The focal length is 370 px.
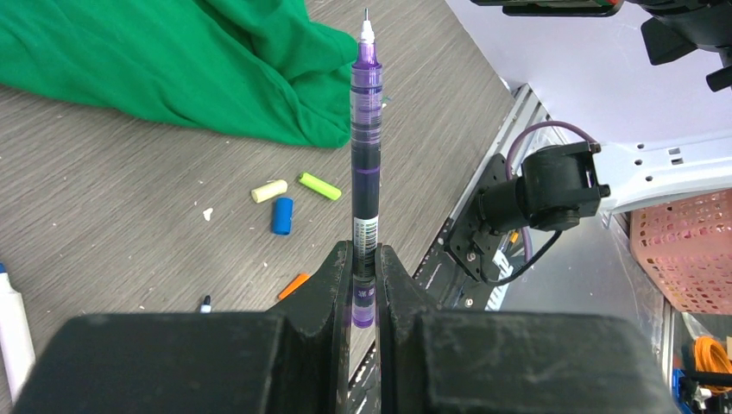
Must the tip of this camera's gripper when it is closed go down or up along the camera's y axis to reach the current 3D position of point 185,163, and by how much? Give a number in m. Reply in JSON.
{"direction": "up", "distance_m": 0.055}

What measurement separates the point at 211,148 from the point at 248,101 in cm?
5.6

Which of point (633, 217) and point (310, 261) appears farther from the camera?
point (633, 217)

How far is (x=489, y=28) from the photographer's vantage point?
0.632 metres

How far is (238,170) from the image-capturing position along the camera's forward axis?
325 mm

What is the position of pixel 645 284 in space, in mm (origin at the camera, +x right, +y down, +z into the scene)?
(557, 149, 735)

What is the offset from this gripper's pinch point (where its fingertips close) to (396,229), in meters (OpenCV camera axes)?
(0.036, 0.005, 0.262)

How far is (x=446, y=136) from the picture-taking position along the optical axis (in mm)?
503

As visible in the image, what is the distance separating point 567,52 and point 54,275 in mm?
707

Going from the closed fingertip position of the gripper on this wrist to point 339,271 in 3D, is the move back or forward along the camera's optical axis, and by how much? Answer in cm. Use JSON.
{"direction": "back", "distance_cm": 3.9}

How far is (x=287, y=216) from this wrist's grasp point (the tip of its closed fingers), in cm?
18.9

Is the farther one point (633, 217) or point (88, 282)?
point (633, 217)

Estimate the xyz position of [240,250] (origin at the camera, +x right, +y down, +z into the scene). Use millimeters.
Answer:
(-104, 34, 309)

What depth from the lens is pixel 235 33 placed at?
1.097 ft

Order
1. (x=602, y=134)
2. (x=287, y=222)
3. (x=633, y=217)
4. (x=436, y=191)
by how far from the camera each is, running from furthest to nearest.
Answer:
(x=633, y=217)
(x=602, y=134)
(x=436, y=191)
(x=287, y=222)

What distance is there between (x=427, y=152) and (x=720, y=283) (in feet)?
2.038

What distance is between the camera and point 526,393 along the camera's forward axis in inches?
1.20

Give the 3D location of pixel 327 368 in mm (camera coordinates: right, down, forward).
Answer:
(-8, 32, 74)

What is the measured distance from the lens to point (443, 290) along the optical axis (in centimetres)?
42.6

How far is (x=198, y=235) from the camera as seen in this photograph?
0.293m

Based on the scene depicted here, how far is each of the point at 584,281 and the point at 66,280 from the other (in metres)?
0.672

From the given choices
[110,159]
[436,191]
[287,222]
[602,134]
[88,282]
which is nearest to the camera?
[88,282]

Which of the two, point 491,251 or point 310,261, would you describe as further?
point 491,251

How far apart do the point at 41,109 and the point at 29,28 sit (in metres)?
0.053

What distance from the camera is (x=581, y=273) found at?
2.000ft

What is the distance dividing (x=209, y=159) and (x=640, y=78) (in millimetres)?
638

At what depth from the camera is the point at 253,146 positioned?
0.339 m
